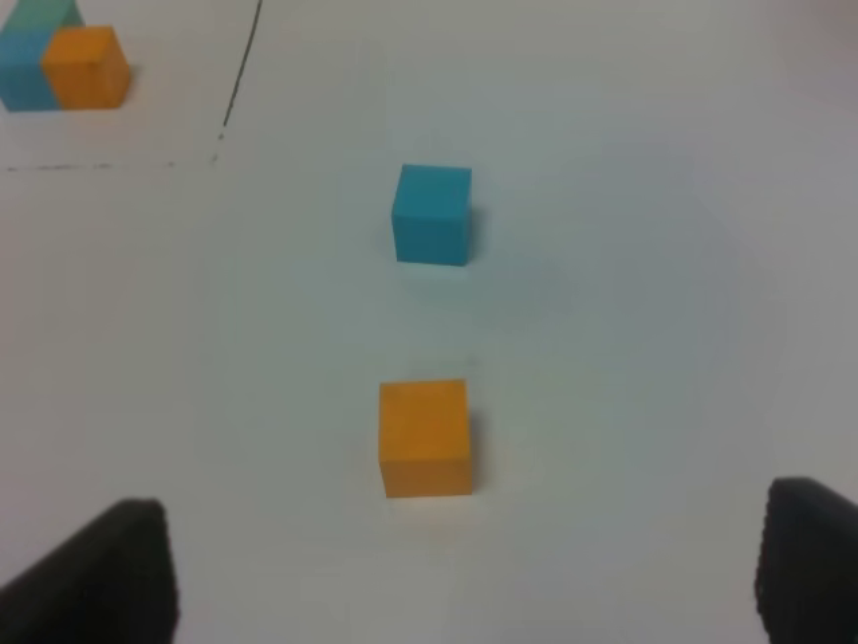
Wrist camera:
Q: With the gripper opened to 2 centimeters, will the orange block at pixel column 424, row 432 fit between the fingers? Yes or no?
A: no
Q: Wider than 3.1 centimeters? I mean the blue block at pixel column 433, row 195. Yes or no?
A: yes
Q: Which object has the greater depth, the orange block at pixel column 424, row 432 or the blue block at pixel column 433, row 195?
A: the blue block
